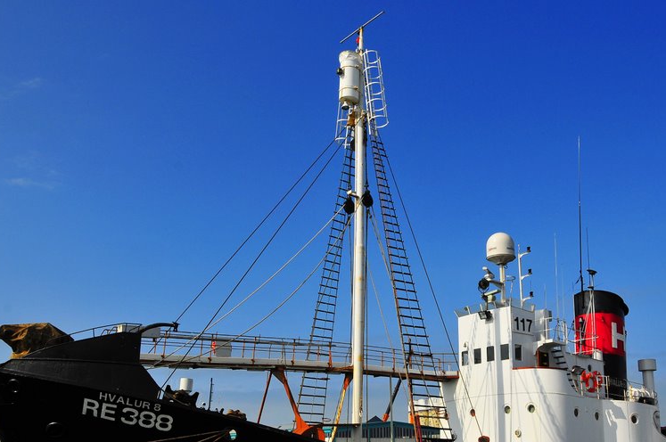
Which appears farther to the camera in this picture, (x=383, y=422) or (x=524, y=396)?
(x=383, y=422)

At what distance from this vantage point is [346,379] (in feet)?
73.3

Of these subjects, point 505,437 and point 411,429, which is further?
point 411,429

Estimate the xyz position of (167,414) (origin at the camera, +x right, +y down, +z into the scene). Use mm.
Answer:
(-3251, 3827, 12838)

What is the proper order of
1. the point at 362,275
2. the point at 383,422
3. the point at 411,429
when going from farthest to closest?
the point at 411,429
the point at 383,422
the point at 362,275

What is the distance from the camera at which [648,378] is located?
24.9m

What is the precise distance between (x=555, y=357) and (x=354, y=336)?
24.3ft

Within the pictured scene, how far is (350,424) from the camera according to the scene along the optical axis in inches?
671

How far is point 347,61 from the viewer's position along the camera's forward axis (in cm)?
2024

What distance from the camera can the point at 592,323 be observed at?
23.9 m

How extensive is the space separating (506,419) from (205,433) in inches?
425

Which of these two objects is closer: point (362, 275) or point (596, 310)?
point (362, 275)

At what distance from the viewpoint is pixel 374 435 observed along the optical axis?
2915 cm

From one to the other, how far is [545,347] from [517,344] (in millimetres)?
979

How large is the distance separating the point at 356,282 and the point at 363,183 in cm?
298

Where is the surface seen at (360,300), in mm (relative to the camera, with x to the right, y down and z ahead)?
(789, 2250, 18014)

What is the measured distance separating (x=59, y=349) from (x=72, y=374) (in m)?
0.55

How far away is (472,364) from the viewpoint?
21.6 m

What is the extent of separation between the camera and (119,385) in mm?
12711

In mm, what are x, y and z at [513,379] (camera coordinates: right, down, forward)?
(5735, 5043, 20033)

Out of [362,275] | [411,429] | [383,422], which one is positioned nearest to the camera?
[362,275]

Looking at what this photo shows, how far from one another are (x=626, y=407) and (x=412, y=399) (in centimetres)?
858

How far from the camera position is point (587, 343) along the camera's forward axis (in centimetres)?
2379
